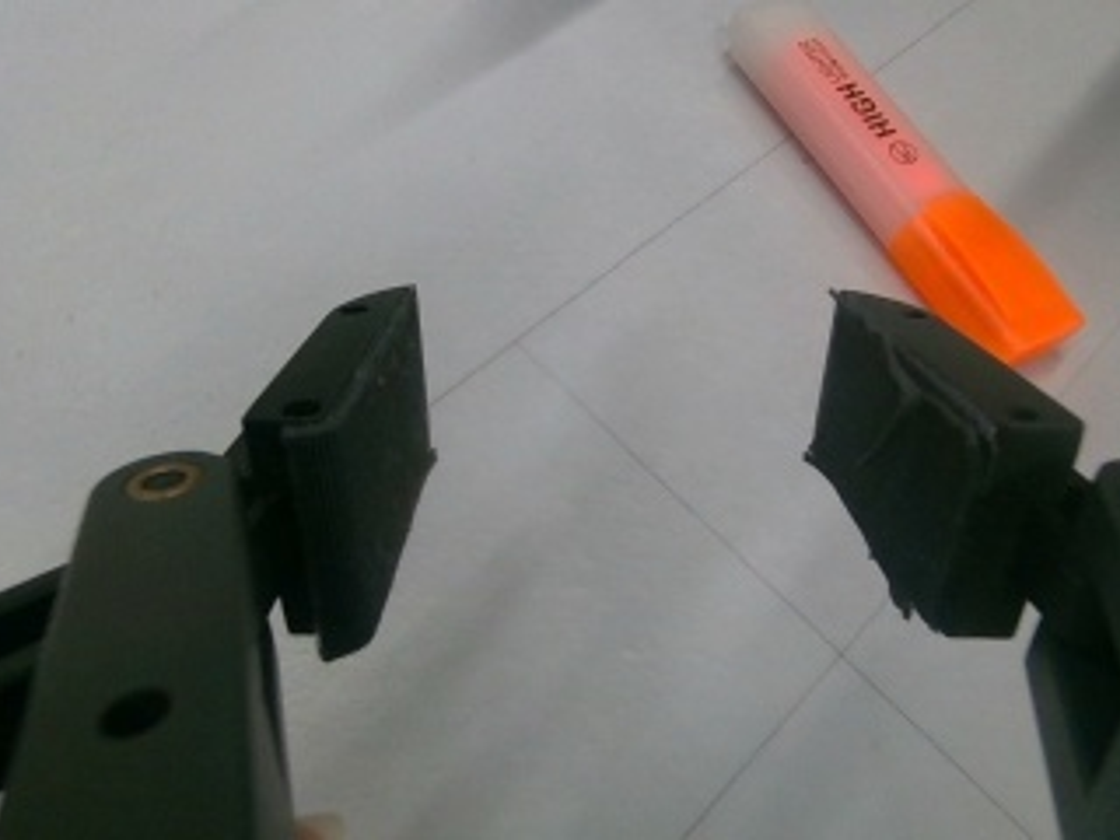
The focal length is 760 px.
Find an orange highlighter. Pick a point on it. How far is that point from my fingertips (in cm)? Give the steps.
Where the fingertips would meet: pixel (607, 387), depth: about 10.8 cm
Orange highlighter: pixel (964, 257), depth: about 17.0 cm
Ahead = object depth - fingertip depth = 17.0 - 10.8 = 6.2 cm
Right of the fingertips: about 8.3 cm
Down from the fingertips: about -3.2 cm
Distance = sqrt(ahead^2 + right^2 + down^2) = sqrt(6.2^2 + 8.3^2 + (-3.2)^2) = 10.8 cm
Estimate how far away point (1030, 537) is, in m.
0.078
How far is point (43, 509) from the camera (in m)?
0.147
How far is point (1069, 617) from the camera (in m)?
0.072
